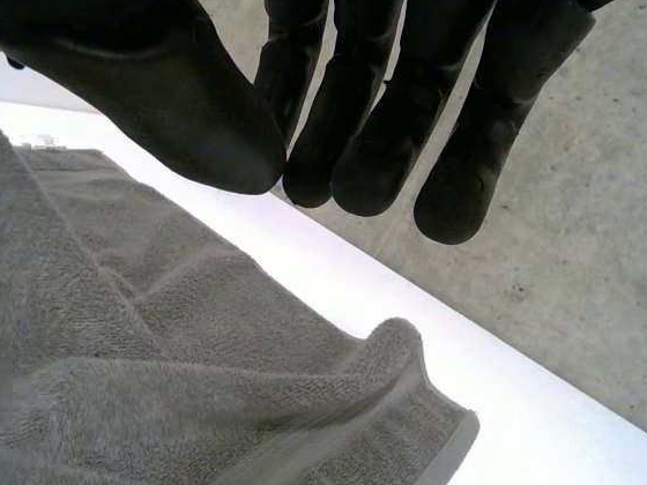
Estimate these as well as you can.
estimated depth of point (403, 206): 71.9 cm
estimated depth of point (248, 8): 81.4 cm
estimated depth of point (573, 231): 61.0 cm
estimated depth of point (584, 46): 58.1 cm
estimated depth of point (498, 210): 65.2 cm
estimated depth of point (570, 194): 60.7 cm
